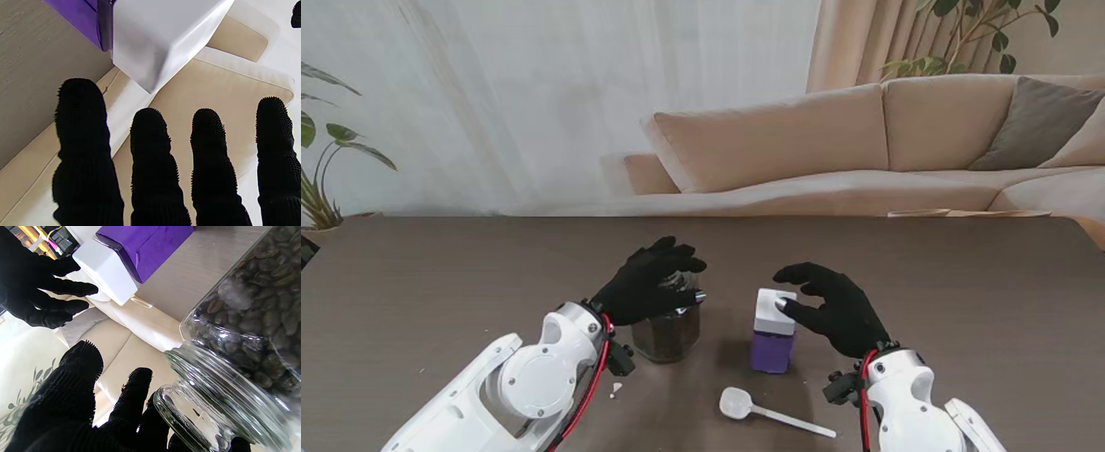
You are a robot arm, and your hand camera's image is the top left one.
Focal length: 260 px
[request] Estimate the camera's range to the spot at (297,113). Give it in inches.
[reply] Approx. 16.8 inches.
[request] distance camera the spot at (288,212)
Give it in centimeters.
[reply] Approx. 8.5 centimeters.
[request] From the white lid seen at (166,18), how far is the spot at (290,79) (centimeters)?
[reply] Approx. 42.3 centimeters.
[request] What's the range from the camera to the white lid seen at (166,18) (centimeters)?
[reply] Approx. 10.8 centimeters.
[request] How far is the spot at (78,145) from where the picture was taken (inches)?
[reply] Approx. 3.5 inches.
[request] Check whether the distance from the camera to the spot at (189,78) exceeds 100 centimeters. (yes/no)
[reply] No.
